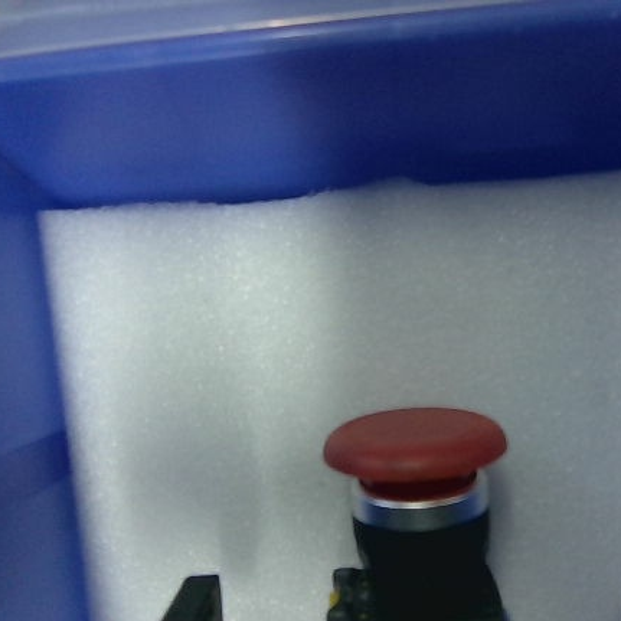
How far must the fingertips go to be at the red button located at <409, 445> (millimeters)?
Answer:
Roughly 47 mm.
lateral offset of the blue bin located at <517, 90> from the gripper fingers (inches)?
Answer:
Right 0.6 in.
